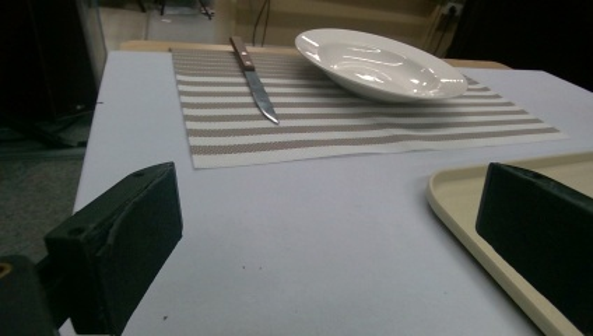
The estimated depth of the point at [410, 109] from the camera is 13.9in.
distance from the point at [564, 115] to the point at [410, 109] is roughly 11.1in
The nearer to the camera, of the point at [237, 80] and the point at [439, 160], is the point at [439, 160].
